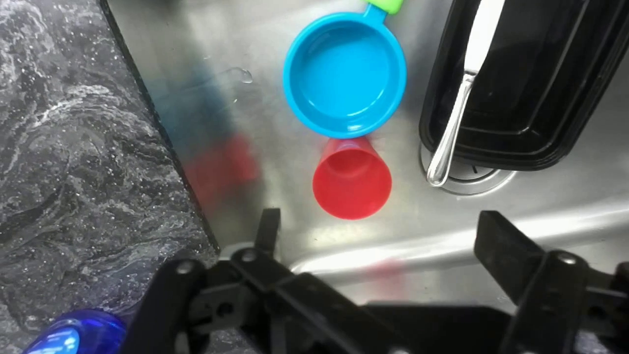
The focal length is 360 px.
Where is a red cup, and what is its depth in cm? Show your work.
Pixel: (352, 184)
Endpoints: (352, 138), (352, 220)
Size in pixels = 220 - 138 = 82 px
Real size ≈ 8.5 cm
Depth = focal length * real size / size in pixels = 360 * 8.5 / 82 = 37.3 cm
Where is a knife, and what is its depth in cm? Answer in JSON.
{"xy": [457, 117], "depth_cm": 36.4}
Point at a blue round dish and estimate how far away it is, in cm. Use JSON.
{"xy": [344, 73], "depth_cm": 37.4}
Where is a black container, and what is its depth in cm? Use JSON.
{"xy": [530, 103], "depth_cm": 38.2}
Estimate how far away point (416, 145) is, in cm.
41.0
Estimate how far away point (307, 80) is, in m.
0.376
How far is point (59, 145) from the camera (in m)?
0.292
